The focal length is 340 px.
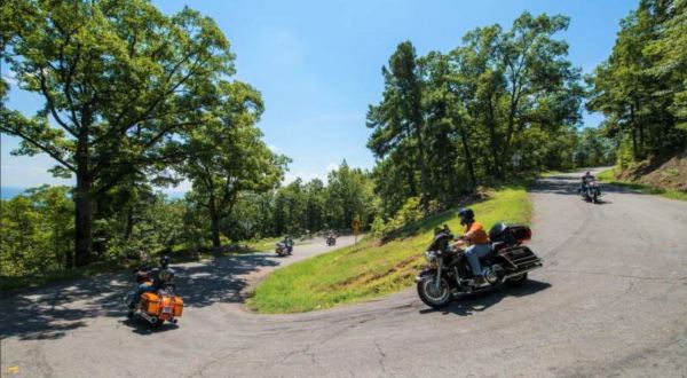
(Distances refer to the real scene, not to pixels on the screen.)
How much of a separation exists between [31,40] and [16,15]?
113cm

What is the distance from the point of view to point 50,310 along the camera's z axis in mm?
9703

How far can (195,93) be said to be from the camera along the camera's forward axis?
1825 centimetres

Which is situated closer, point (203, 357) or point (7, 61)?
point (203, 357)

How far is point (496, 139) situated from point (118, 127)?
109 ft

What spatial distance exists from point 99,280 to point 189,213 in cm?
3376

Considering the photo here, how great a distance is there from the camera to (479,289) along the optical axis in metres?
7.54

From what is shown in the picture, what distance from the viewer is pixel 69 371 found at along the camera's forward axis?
563 cm

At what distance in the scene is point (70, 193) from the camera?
17.9m

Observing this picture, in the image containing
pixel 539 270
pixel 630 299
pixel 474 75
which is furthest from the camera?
pixel 474 75

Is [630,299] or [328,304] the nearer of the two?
[630,299]

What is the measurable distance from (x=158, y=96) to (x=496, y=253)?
16958 millimetres

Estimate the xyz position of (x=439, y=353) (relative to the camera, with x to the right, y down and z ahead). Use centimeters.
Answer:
(140, 240, 498)

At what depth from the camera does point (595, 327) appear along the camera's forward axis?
16.4 ft

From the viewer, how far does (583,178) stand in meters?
18.2

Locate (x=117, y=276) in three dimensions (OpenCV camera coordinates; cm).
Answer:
(-1033, 400, 1555)

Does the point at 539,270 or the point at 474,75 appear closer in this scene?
the point at 539,270

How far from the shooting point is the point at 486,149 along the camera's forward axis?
137ft

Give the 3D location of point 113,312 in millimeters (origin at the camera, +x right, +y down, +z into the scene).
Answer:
(-6610, 3544, 9797)

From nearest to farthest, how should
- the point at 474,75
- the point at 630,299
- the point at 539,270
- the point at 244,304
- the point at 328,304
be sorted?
the point at 630,299
the point at 539,270
the point at 328,304
the point at 244,304
the point at 474,75

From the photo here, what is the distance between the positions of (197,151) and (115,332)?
1210 cm

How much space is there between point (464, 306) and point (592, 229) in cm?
752

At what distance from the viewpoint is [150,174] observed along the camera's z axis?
22.0 metres
